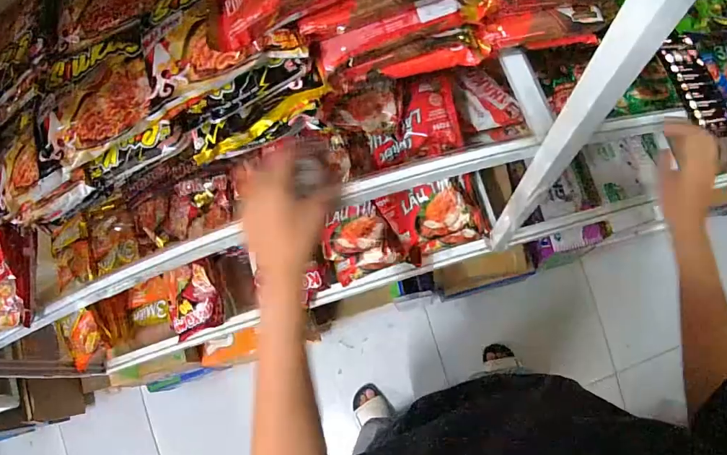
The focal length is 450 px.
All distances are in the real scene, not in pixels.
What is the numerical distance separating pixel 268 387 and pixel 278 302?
72 mm

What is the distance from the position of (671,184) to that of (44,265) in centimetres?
112.9

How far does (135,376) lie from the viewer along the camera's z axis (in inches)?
34.49

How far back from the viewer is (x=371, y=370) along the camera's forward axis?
3.915 feet

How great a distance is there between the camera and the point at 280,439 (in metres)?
0.328

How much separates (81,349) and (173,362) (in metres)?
0.230

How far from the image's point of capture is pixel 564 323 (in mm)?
1204

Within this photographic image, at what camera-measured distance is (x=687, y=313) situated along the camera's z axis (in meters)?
0.330

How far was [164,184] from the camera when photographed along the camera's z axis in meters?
0.748

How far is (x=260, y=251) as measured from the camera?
38.1cm

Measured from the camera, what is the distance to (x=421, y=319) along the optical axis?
1.193 m

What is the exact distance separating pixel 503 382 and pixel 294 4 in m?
0.368

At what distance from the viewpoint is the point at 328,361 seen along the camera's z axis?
3.937 ft

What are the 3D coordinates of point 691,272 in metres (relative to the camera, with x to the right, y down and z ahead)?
(0.305, 0.032, 0.333)

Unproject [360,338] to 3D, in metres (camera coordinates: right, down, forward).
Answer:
(-0.013, 0.307, 1.217)

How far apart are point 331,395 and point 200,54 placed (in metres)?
1.066

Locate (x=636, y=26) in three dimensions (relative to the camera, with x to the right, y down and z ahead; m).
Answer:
(0.158, -0.133, 0.216)
